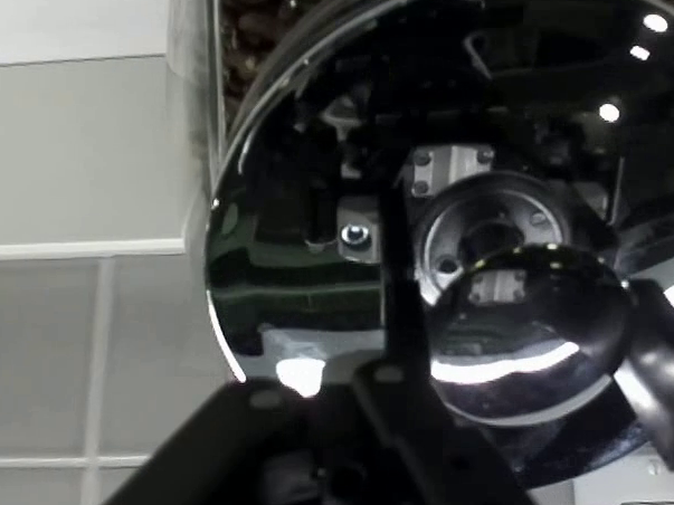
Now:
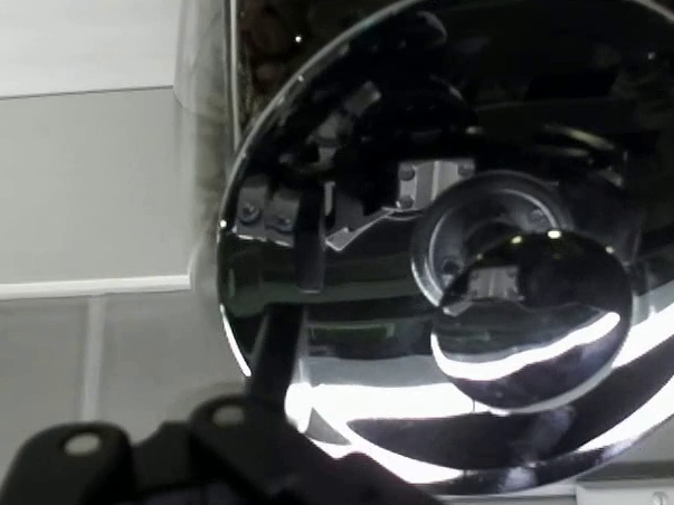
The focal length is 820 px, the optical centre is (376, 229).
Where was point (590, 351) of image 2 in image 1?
moved
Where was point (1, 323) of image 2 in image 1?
[13, 283]
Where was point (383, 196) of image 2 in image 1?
moved
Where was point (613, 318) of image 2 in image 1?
moved
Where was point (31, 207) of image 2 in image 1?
[43, 171]
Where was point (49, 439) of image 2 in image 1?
on the gripper
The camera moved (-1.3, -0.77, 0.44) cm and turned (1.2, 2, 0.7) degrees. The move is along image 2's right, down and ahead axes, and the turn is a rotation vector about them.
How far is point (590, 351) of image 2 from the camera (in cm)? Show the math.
Match in image 1: it moved, so can't triangulate
Estimated depth: about 17.2 cm
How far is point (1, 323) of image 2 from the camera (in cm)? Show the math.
Match in image 1: (13, 283)
Lens distortion: small
Corrected for the turn = (13, 283) rotated by (-1.2, -2, -0.7) degrees = (-22, 306)
Shift in x = -22 - 1 = -23 px
Pixels from centre = -22 - 376 = -398 px
Depth = (focal length * move right - pixels from centre * move ahead) / shift = (820 * (-1.3) - (-398) * 0.44) / (-23) = (-1066 - (-175.12)) / (-23) = -890.88 / (-23) = 38.7 cm
